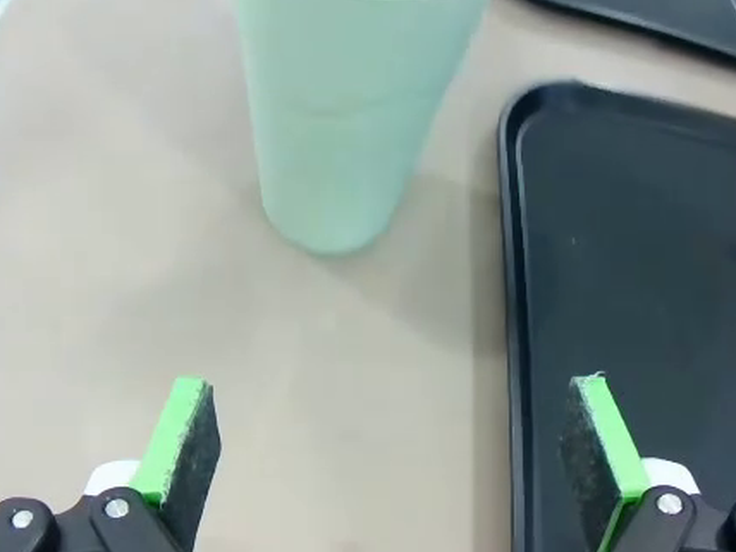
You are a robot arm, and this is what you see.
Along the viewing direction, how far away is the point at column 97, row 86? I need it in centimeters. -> roughly 32.2 centimeters
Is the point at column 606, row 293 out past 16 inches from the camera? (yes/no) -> no
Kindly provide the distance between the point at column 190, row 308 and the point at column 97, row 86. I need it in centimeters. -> roughly 15.1 centimeters
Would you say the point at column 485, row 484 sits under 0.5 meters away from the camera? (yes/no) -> yes
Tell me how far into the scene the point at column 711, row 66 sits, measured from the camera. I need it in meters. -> roughly 0.409 meters
